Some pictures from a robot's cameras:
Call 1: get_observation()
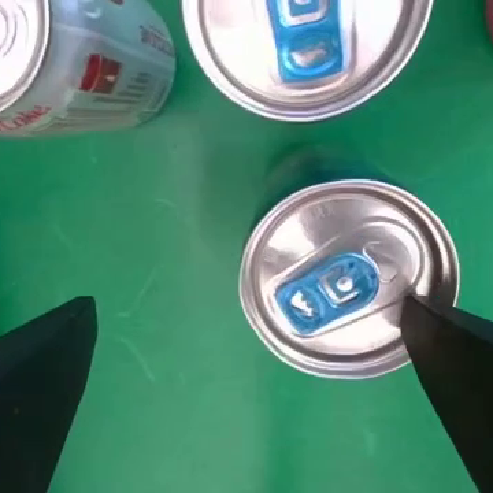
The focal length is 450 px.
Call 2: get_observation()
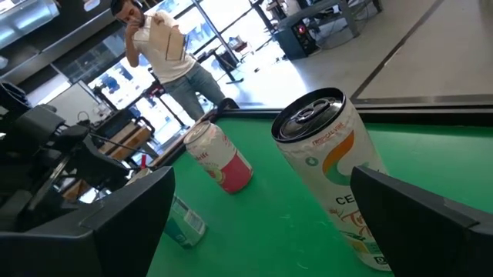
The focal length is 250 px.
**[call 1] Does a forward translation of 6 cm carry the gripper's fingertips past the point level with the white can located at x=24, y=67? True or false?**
True

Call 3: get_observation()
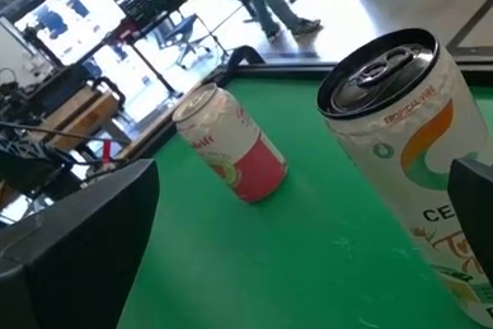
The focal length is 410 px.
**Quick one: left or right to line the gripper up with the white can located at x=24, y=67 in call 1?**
left

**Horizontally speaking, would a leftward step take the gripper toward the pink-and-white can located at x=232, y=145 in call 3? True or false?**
True

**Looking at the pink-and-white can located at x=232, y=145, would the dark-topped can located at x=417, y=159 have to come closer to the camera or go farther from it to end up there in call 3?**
farther

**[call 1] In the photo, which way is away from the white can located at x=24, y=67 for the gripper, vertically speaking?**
down

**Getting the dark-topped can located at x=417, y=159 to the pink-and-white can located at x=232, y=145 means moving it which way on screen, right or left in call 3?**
left

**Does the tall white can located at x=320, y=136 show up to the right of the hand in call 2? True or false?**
True

